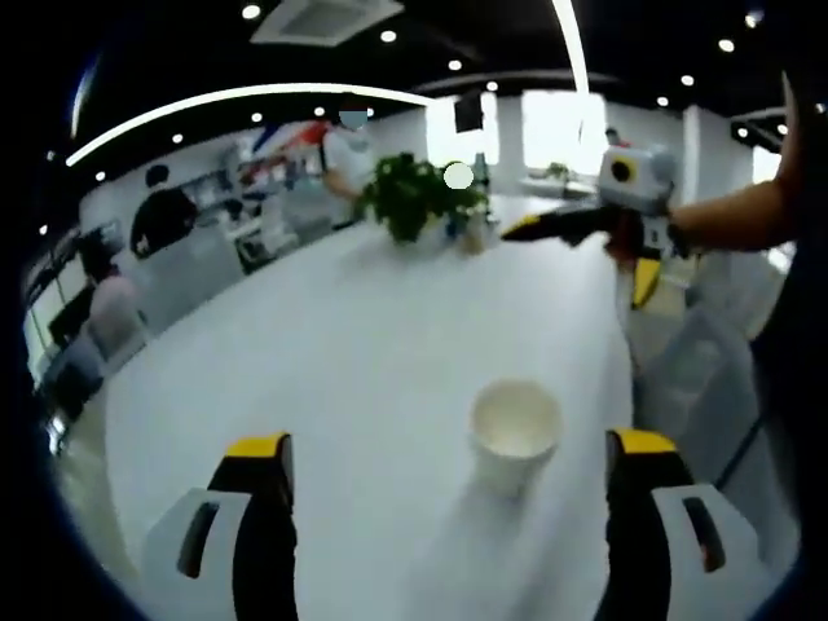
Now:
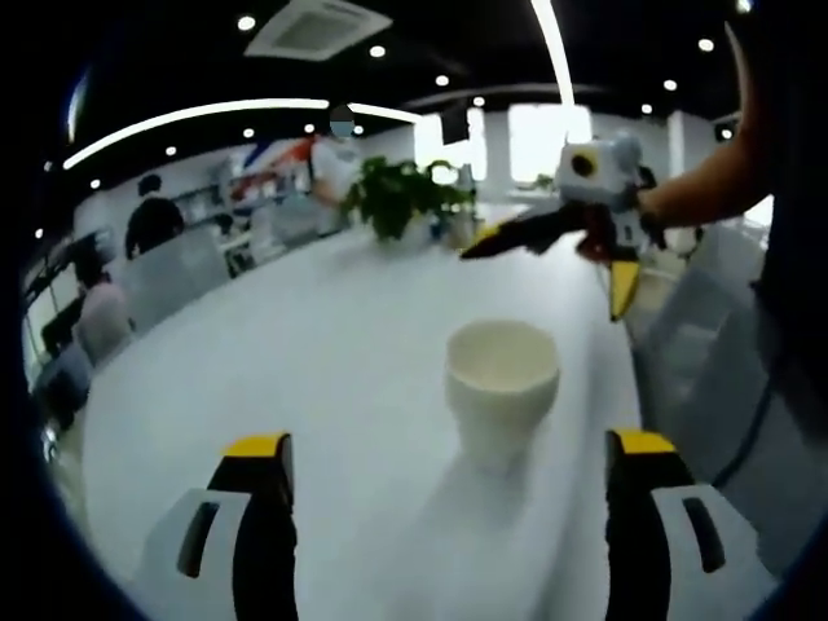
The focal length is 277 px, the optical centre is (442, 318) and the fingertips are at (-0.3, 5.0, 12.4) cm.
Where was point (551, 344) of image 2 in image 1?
[556, 403]
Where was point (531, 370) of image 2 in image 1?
[534, 432]
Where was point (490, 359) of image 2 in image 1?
[504, 419]
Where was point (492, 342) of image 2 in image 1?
[506, 401]
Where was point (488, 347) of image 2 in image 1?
[502, 406]
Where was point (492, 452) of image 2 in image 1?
[502, 479]
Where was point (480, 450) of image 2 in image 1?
[492, 476]
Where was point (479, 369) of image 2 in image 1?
[493, 429]
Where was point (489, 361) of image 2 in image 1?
[503, 422]
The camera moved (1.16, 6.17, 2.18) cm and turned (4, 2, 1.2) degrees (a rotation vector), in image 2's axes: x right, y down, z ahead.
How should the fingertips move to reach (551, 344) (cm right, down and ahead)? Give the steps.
In image 1: (556, 403)
Lens distortion: too large to triangulate
Depth by eye ≈ 16.6 cm
Right of the camera ≈ 7.0 cm
Down from the camera ≈ 1.7 cm
From the fingertips = (right, down, depth) - fingertips = (7.0, 1.7, 16.6) - (-0.3, 5.0, 12.4) = (7.3, -3.3, 4.2) cm
Between the fingers? no
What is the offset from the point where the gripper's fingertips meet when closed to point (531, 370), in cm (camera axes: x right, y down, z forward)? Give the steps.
In image 1: (534, 432)
Lens distortion: too large to triangulate
Depth by eye ≈ 14.7 cm
Right of the camera ≈ 4.9 cm
Down from the camera ≈ 2.9 cm
From the fingertips = (right, down, depth) - fingertips = (4.9, 2.9, 14.7) - (-0.3, 5.0, 12.4) = (5.2, -2.1, 2.3) cm
Between the fingers? no
